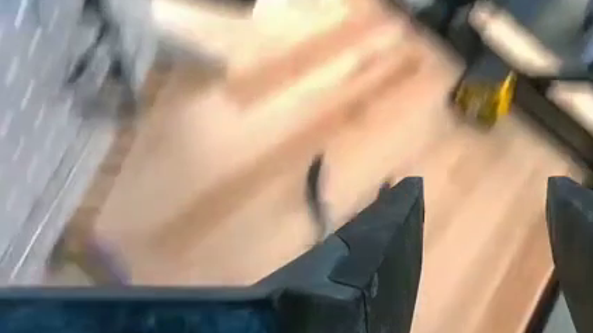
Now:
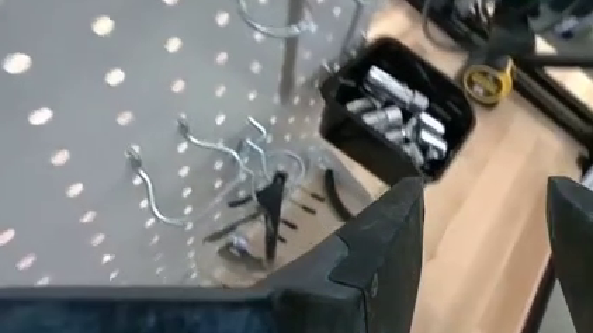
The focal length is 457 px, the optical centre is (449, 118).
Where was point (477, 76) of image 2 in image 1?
[473, 89]
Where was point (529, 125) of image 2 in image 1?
[530, 147]
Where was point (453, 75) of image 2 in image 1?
[451, 88]
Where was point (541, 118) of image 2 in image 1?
[546, 139]
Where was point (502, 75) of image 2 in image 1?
[500, 90]
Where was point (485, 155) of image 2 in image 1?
[479, 173]
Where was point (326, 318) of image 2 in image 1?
on the gripper
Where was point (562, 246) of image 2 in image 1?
on the gripper
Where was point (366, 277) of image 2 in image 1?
on the gripper
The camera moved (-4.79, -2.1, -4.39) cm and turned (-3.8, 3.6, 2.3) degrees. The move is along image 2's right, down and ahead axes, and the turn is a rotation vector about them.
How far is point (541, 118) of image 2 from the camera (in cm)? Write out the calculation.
Same point in image 1: (546, 139)
Lens distortion: small
With the camera's turn undone = (546, 139) rotated by (3.8, -3.6, -2.3) degrees = (516, 105)
Shift in x = 516 − 541 = -25 px
Pixels from centre = 516 − 449 = 67 px
Depth = (focal length × move right − pixels from centre × move ahead) / shift = (457 × (-4.79) − 67 × (-4.39)) / (-25) = (-2189.03 − (-294.13)) / (-25) = -1894.9 / (-25) = 75.8 cm
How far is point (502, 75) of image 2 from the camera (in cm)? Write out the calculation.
Same point in image 1: (500, 90)
Lens distortion: small
With the camera's turn undone = (500, 90) rotated by (3.8, -3.6, -2.3) degrees = (470, 58)
Shift in x = 470 − 502 = -32 px
Pixels from centre = 470 − 449 = 21 px
Depth = (focal length × move right − pixels from centre × move ahead) / shift = (457 × (-4.79) − 21 × (-4.39)) / (-32) = (-2189.03 − (-92.19)) / (-32) = -2096.84 / (-32) = 65.5 cm
